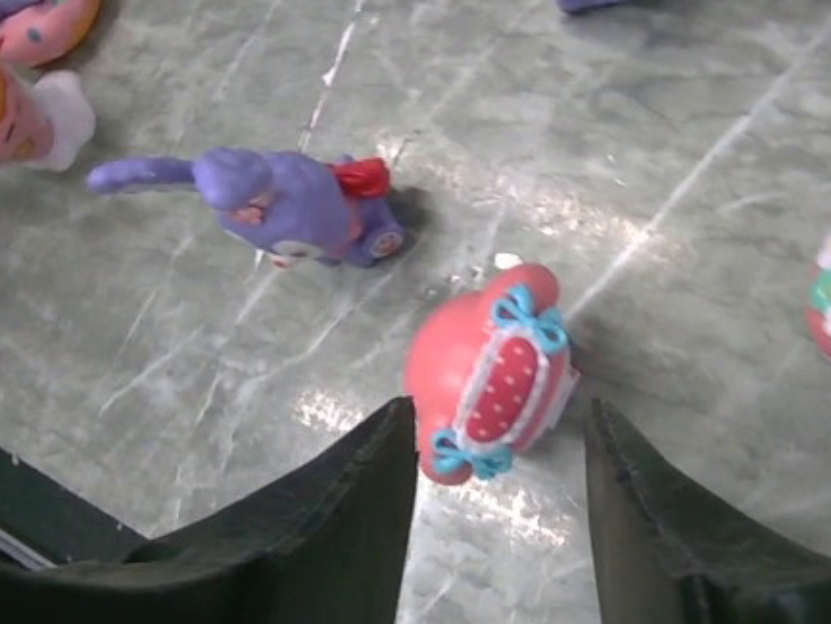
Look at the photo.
Looking through the camera, the pink toy at (492, 379) is about 16.9 cm away.
The physical width of the pink toy at (492, 379) comes out to 3.9 cm.
